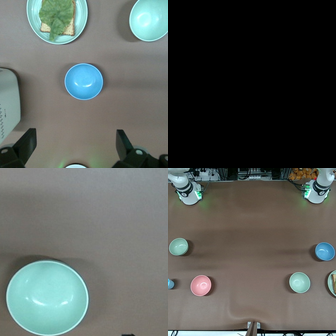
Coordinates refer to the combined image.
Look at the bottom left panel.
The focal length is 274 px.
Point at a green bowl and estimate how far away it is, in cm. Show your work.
Pixel: (48, 298)
Opposite edges: (11, 316), (83, 280)
Apparent span = sqrt((83 - 11)^2 + (316 - 280)^2) = 80 px
Actual span ≈ 13.5 cm
Depth = focal length * actual span / apparent span = 274 * 13.5 / 80 = 46.2 cm
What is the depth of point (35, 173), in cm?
45.5
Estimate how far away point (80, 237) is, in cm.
47.8
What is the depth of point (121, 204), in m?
0.462
